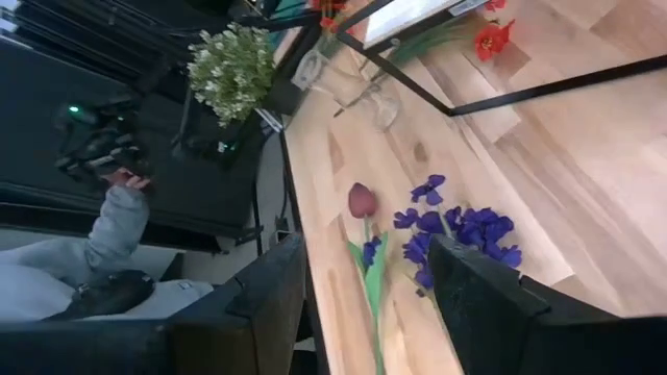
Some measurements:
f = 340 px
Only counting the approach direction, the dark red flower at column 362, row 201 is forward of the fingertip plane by 324 mm.
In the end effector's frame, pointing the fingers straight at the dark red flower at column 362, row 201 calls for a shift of 18 mm to the right and 122 mm down.
